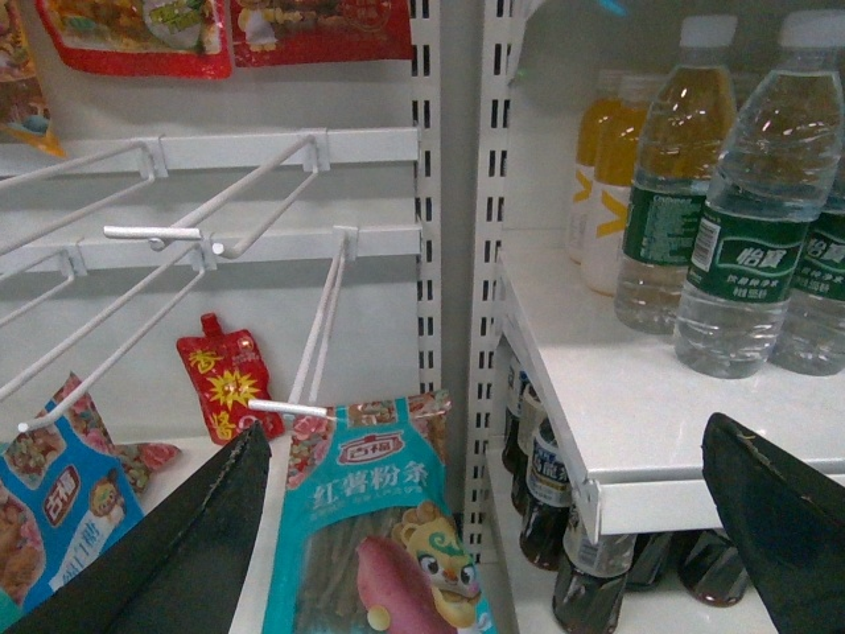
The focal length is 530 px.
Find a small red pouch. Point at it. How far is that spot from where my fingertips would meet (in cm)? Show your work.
Where the fingertips would meet: at (481, 450), depth ~ 10.0 cm
Small red pouch: at (227, 377), depth ~ 63.5 cm
Forward = object depth - fingertip depth = 63.5 - 10.0 = 53.5 cm
Right of the fingertips ~ -25.6 cm
Down from the fingertips ~ 3.4 cm
Distance = sqrt(forward**2 + right**2 + down**2) = sqrt(53.5**2 + (-25.6)**2 + 3.4**2) = 59.4 cm
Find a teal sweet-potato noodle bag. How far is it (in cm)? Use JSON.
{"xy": [376, 530], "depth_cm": 49.7}
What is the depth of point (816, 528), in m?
0.075
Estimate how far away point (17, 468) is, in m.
0.350
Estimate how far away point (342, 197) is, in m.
0.551
